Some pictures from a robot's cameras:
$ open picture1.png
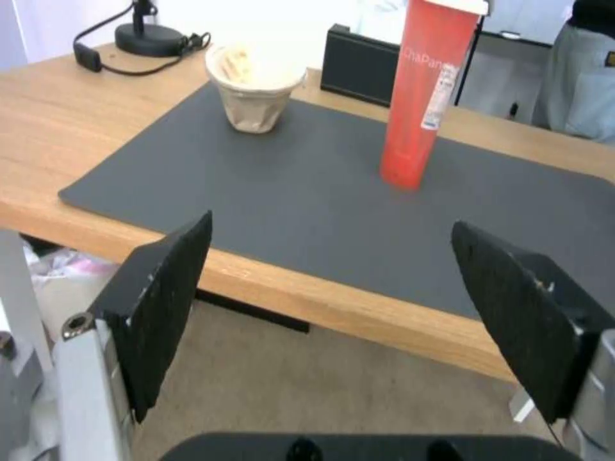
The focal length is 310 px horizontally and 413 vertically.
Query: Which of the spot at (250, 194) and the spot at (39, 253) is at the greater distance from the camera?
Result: The spot at (39, 253)
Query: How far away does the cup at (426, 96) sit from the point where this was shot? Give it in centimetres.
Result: 35.9 centimetres
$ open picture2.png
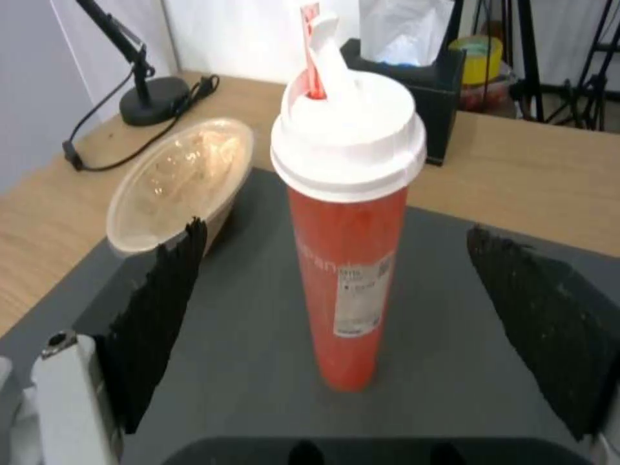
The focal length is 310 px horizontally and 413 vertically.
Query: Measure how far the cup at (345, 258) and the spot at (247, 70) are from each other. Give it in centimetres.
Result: 66.0 centimetres
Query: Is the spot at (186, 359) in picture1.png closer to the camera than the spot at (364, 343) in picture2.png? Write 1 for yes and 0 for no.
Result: 0
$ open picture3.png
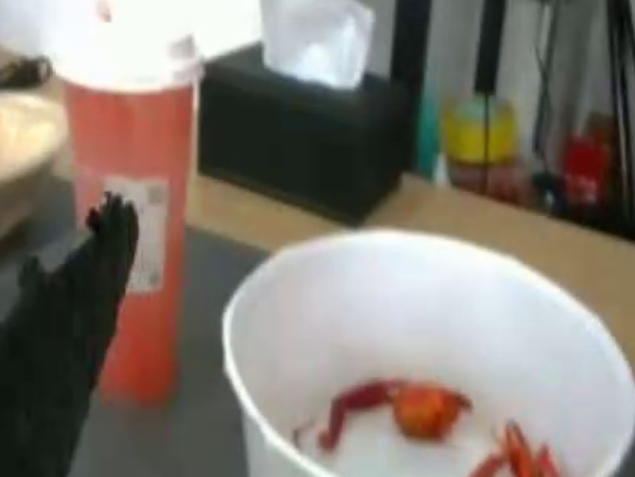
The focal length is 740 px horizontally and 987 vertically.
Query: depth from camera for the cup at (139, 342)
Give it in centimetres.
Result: 49.7 centimetres
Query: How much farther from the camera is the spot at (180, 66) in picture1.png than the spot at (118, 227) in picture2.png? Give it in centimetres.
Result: 30.0 centimetres
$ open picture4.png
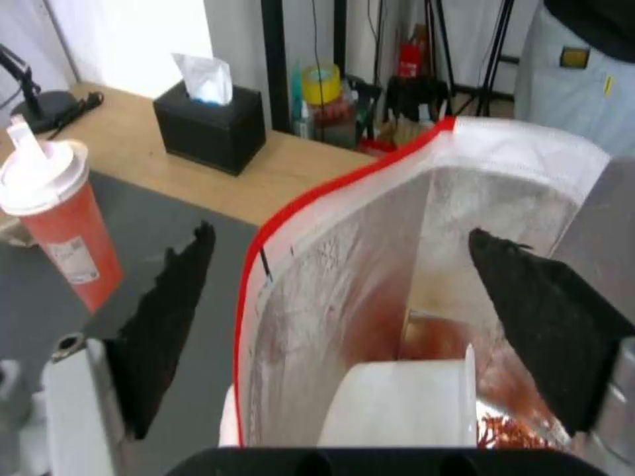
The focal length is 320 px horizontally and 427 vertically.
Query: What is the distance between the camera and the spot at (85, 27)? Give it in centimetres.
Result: 87.7 centimetres
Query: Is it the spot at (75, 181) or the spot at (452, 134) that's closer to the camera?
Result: The spot at (452, 134)
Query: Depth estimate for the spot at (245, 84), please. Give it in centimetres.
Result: 89.0 centimetres
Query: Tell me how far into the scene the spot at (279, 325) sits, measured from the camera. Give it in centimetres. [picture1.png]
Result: 129.5 centimetres
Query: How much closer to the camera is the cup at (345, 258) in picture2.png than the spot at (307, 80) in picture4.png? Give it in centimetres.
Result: 78.2 centimetres
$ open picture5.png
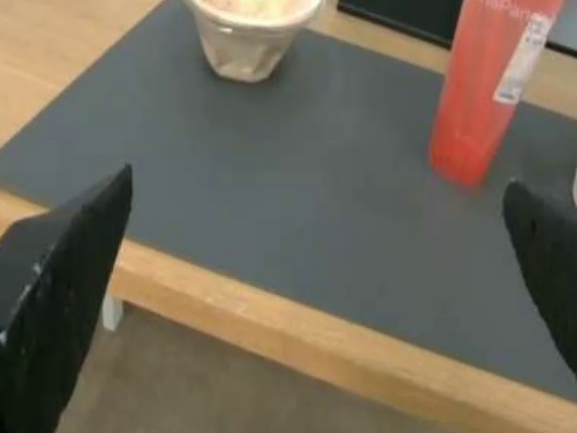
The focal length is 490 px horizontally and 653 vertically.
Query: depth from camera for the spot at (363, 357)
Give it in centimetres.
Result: 28.4 centimetres
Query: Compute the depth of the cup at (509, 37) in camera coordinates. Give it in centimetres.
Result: 37.4 centimetres
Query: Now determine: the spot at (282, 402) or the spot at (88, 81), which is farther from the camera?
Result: The spot at (282, 402)
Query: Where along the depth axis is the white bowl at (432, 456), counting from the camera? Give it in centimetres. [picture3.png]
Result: 49.1 centimetres
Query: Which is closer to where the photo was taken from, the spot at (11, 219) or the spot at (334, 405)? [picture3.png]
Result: The spot at (334, 405)
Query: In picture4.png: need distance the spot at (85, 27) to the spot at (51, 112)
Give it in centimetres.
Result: 21.7 centimetres
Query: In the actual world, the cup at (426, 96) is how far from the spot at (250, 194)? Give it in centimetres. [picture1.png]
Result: 21.7 centimetres
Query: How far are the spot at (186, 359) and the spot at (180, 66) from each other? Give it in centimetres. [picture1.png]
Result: 80.2 centimetres
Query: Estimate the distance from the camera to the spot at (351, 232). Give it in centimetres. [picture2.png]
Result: 17.2 centimetres
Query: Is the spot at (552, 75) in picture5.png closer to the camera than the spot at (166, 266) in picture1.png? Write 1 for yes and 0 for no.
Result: 0
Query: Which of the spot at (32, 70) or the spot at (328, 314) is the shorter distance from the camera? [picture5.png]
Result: The spot at (328, 314)
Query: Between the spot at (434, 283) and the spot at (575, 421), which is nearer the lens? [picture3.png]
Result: The spot at (575, 421)
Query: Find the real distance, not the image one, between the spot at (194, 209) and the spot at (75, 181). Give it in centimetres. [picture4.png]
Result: 25.5 centimetres
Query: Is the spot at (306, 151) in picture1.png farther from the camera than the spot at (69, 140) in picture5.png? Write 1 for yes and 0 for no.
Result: 1
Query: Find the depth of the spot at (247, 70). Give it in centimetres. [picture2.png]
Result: 74.5 centimetres
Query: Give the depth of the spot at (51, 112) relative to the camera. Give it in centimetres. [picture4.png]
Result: 79.6 centimetres
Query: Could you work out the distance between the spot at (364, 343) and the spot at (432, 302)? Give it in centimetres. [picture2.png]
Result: 12.5 centimetres
